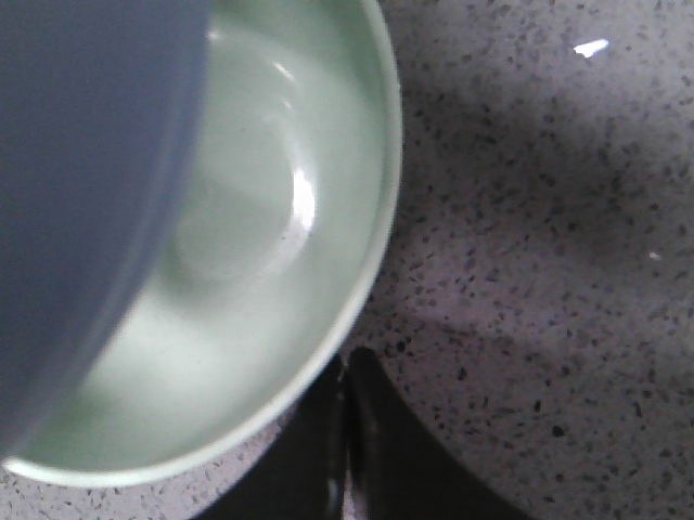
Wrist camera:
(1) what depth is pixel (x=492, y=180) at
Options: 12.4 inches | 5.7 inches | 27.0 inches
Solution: 5.7 inches
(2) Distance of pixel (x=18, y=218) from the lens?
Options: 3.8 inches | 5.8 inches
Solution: 5.8 inches
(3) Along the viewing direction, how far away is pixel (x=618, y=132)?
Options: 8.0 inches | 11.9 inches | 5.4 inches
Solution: 5.4 inches
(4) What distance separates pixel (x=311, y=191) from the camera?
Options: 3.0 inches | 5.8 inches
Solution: 5.8 inches
